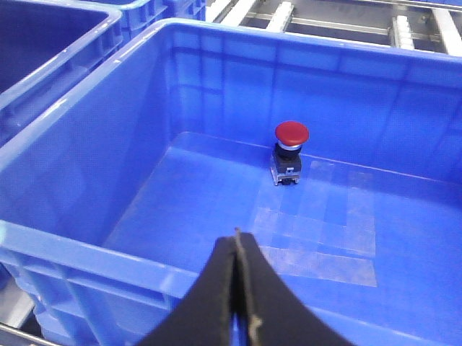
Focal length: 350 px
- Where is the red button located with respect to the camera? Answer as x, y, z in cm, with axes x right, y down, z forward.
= (6.3, -3.4, 37.9)
